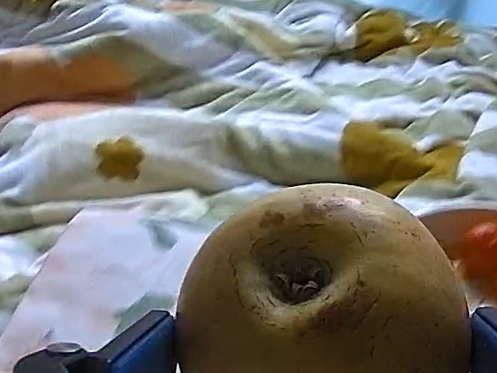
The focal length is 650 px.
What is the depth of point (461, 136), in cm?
96.4
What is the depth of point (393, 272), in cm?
12.0
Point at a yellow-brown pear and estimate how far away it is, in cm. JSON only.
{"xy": [323, 332], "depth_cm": 11.4}
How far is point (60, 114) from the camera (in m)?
0.87
